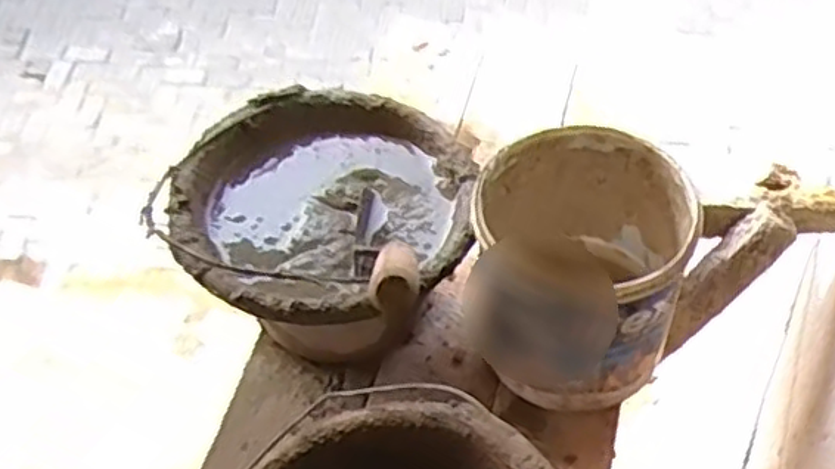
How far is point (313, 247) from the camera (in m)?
0.72
